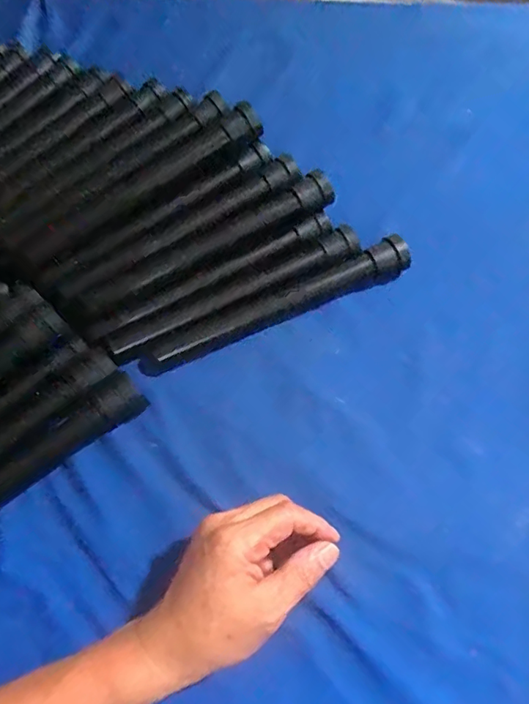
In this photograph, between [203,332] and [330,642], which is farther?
[203,332]

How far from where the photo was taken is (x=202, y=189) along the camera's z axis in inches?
18.86

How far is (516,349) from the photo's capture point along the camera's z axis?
0.43 meters

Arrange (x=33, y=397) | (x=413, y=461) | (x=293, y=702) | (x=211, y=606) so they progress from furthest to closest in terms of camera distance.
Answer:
(x=33, y=397) > (x=413, y=461) > (x=293, y=702) > (x=211, y=606)

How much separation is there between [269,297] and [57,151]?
0.821 ft

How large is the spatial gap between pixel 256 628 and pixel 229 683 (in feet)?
0.26

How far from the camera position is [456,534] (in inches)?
14.28

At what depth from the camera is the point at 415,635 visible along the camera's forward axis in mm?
344

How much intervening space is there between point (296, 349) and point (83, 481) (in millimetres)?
207

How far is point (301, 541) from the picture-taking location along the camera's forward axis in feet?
1.09

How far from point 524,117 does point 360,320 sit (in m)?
0.32

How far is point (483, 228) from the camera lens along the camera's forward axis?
19.25 inches

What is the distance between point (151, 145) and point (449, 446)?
373mm

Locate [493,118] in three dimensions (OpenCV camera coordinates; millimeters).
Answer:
(247, -252, 550)

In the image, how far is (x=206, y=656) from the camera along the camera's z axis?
11.83 inches

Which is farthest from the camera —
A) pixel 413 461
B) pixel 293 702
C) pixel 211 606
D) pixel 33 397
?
pixel 33 397

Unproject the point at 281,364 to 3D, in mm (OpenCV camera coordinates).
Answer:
(15, 11, 443)

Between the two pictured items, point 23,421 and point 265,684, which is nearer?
point 265,684

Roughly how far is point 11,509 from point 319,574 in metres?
0.25

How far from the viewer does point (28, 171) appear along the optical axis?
49.8 centimetres

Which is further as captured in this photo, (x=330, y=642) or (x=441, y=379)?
(x=441, y=379)

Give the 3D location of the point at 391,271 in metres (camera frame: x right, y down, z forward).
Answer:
(0.117, -0.074, 0.470)

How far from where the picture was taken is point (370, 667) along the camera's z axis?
0.34m
